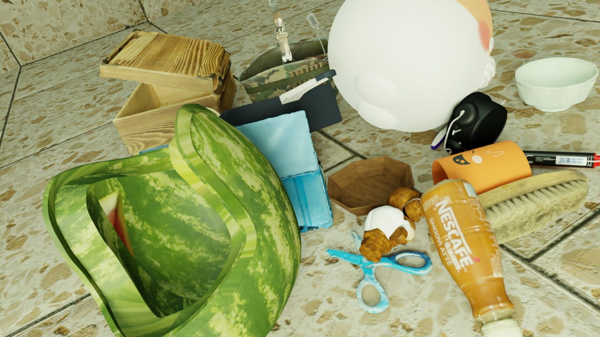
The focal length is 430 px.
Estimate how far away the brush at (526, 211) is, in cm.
50.4
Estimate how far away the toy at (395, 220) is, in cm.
52.4
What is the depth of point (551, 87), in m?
0.676
